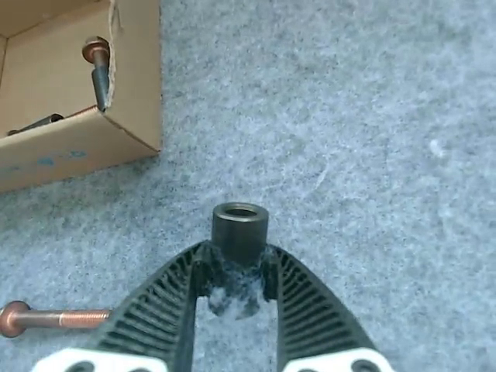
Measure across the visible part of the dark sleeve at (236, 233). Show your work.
Actual size ≈ 1.7 cm
Edges: (211, 231), (266, 236)
Size in pixels = √((266 - 211)² + (236 - 231)²) = 55 px
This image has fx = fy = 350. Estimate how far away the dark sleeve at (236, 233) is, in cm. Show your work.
Depth = focal length · actual size / size in pixels = 350 · 1.7 / 55 = 10.8 cm
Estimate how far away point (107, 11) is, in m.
0.261
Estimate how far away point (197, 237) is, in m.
0.187
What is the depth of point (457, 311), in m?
0.139
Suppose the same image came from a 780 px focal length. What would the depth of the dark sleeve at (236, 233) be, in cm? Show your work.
Depth = focal length · actual size / size in pixels = 780 · 1.7 / 55 = 24.1 cm
